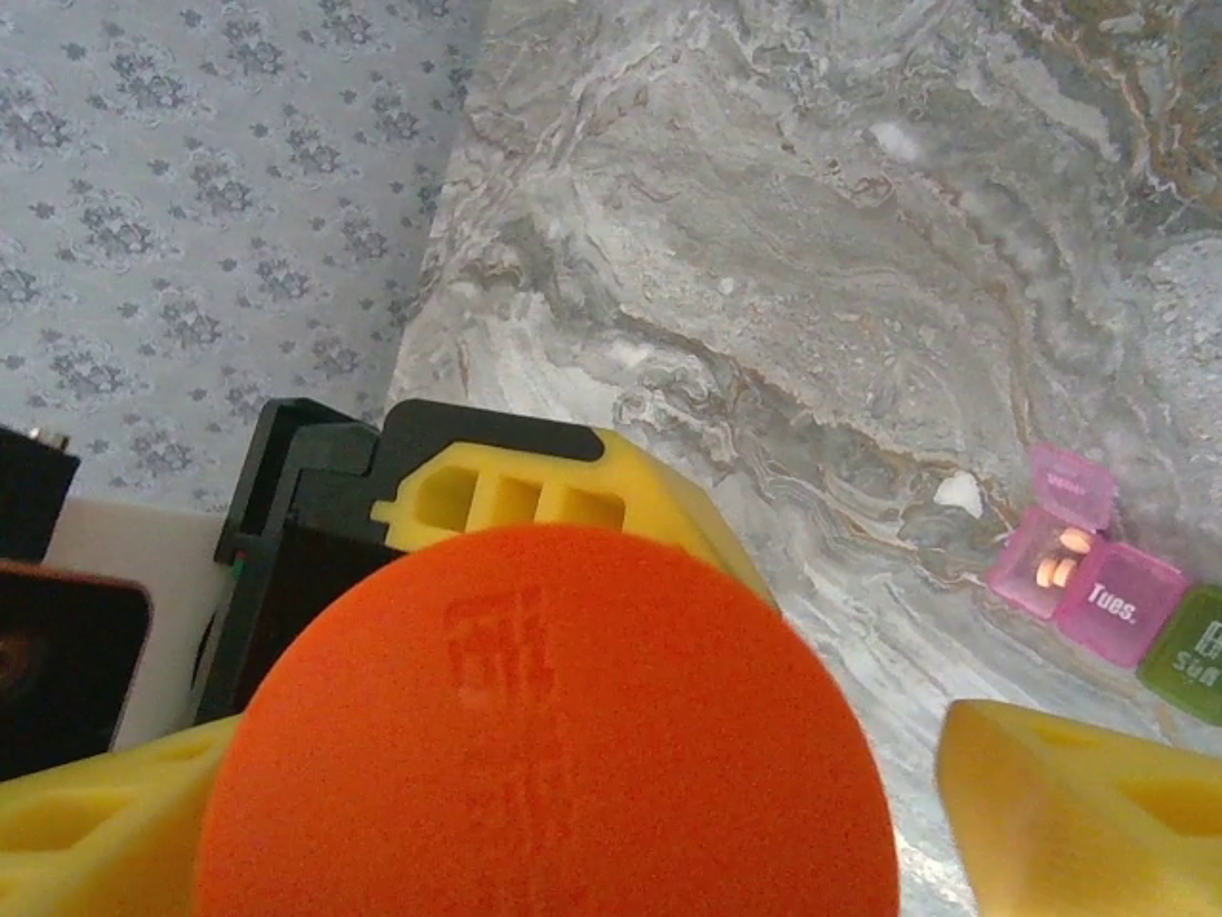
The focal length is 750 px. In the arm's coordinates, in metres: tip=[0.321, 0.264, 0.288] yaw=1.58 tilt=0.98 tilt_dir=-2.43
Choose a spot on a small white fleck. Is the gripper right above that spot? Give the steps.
Small white fleck: pixel (957, 491)
Going straight down, the gripper lands at: (1117, 668)
Error right in the picture ≈ -0.048 m
Error up in the picture ≈ 0.075 m
Picture right, in the arm's axes = (cos(yaw), sin(yaw)) = (cos(1.58), sin(1.58)) = (-0.009, 1.000)
Picture up, in the arm's axes = (-sin(yaw), cos(yaw)) = (-1.000, -0.009)
Move = error right × picture right + error up × picture up = -0.048 × (-0.009, 1.000) + 0.075 × (-1.000, -0.009) = (-0.075, -0.049) m
New position = tip + move = (0.321, 0.264) + (-0.075, -0.049) = (0.246, 0.215) m
Distance to move = √((-0.075)² + (-0.049)²) = 0.090 m
Lined up (within 0.02 m)? 0.090 ≥ 0.02, so no
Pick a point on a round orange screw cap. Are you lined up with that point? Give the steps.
Round orange screw cap: pixel (558, 721)
Going straight down, the gripper lands at: (1117, 668)
Error right in the picture ≈ 0.025 m (measured parallel to the ground, though from here the point appears left of the landing spot)
Error up in the picture ≈ 0.006 m (measured parallel to the ground, though from here the point appears below the landing spot)
Picture right, in the arm's axes = (cos(yaw), sin(yaw)) = (cos(1.58), sin(1.58)) = (-0.009, 1.000)
Picture up, in the arm's axes = (-sin(yaw), cos(yaw)) = (-1.000, -0.009)
Move = error right × picture right + error up × picture up = 0.025 × (-0.009, 1.000) + 0.006 × (-1.000, -0.009) = (-0.006, 0.025) m
New position = tip + move = (0.321, 0.264) + (-0.006, 0.025) = (0.315, 0.289) m
Distance to move = √((-0.006)² + 0.025²) = 0.026 m
Lined up (within 0.02 m)? 0.026 ≥ 0.02, so no
